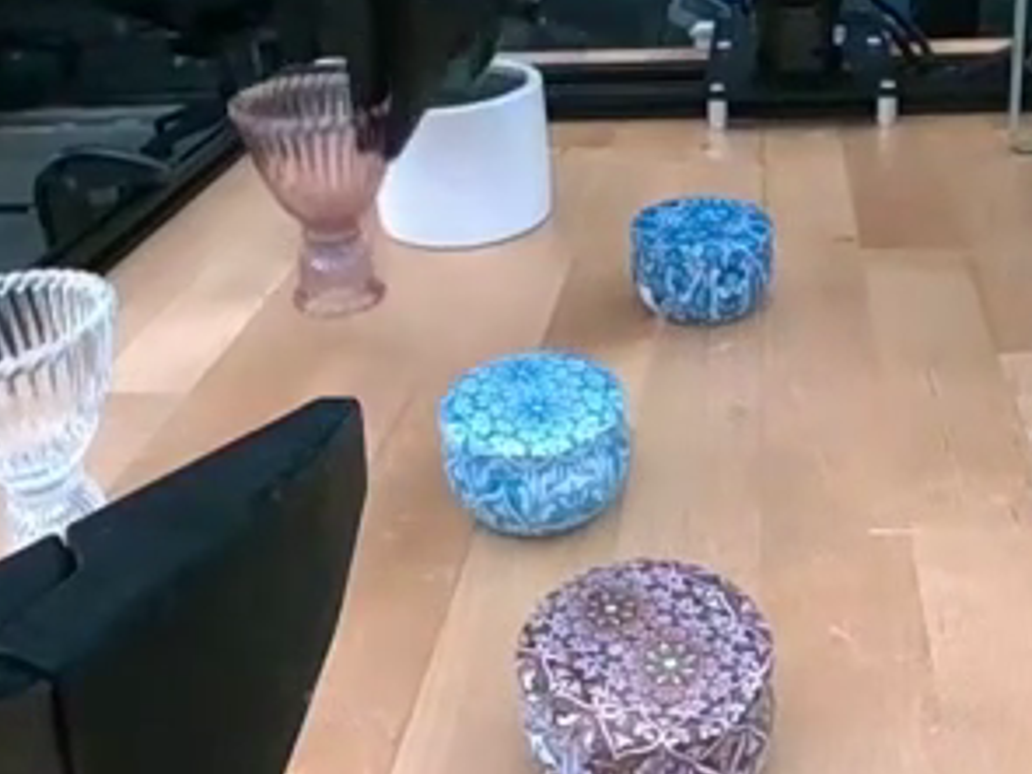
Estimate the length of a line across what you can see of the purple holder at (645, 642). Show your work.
True size ≈ 5.9 cm
Edge pixels: (522, 698), (771, 698)
Size in pixels = 771 - 522 = 249 px
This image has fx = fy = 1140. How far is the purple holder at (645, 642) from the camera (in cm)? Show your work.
Depth = focal length · true size / size in pixels = 1140 · 5.9 / 249 = 27.0 cm
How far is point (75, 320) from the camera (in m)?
0.361
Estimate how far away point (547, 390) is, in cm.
37.7
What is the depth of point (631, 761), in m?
0.256
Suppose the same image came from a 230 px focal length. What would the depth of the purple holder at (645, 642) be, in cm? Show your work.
Depth = focal length · true size / size in pixels = 230 · 5.9 / 249 = 5.4 cm
